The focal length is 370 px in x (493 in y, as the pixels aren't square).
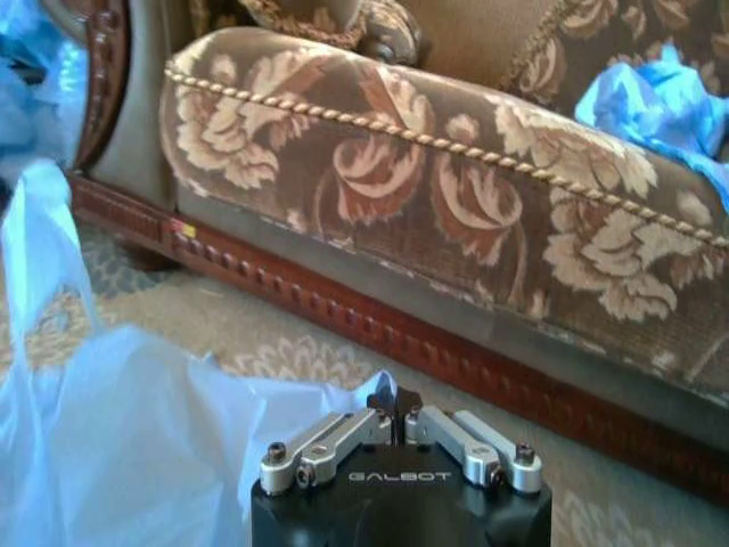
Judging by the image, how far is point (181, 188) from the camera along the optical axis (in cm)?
76.1

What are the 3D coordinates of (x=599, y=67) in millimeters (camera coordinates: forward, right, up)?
(941, 594, 409)

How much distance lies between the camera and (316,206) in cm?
59.7

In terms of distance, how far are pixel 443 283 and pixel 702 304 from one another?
0.351 m

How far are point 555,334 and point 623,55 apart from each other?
710 millimetres

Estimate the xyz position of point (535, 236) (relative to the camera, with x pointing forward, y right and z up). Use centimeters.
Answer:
(53.3, 24.2, 4.8)

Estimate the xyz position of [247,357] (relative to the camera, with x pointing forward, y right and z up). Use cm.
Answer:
(78.9, -25.7, -12.3)

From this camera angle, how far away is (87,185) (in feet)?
2.618

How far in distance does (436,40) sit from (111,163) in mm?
985

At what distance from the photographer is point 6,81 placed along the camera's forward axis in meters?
0.873

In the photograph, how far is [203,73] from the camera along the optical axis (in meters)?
0.594

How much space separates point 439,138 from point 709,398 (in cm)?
48.7

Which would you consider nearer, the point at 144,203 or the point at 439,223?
the point at 439,223

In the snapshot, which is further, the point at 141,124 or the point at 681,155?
the point at 141,124

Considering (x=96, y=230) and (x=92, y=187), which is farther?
(x=96, y=230)

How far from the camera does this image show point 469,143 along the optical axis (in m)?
0.535

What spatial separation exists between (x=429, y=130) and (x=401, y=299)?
257mm

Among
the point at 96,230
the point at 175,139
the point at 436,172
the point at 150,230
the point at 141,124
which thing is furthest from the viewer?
the point at 96,230

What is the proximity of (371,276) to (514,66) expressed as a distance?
0.693m

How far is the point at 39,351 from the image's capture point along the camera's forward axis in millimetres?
675

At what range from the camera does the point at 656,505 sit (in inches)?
29.15

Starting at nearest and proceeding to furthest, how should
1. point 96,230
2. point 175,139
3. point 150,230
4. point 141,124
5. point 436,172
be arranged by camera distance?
point 436,172 → point 175,139 → point 141,124 → point 150,230 → point 96,230

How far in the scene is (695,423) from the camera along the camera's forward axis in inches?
25.78
